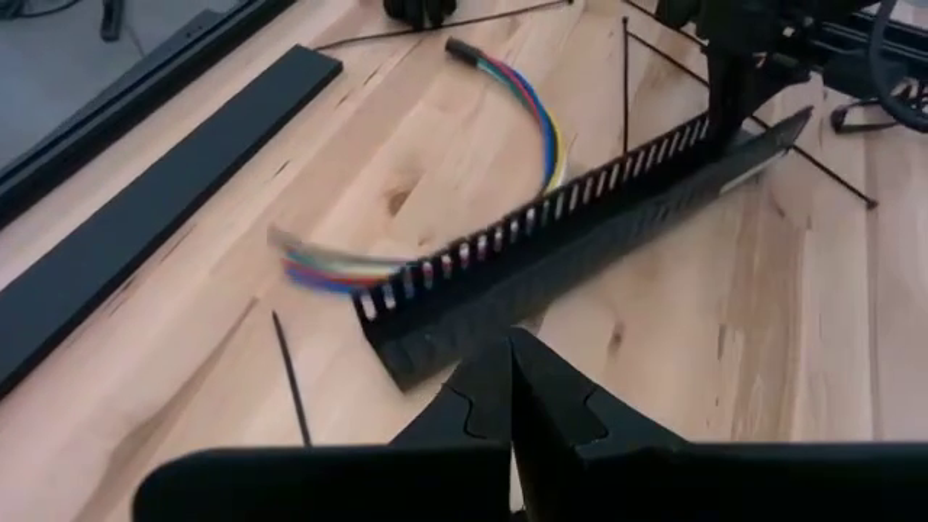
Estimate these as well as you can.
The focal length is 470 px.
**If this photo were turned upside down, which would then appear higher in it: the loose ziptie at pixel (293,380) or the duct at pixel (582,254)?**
the loose ziptie

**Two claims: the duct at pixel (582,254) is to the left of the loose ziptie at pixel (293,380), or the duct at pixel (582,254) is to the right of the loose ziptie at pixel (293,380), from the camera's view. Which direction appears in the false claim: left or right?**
left

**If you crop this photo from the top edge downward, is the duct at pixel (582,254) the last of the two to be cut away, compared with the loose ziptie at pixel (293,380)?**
no

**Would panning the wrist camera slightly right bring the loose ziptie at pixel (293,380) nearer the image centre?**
no

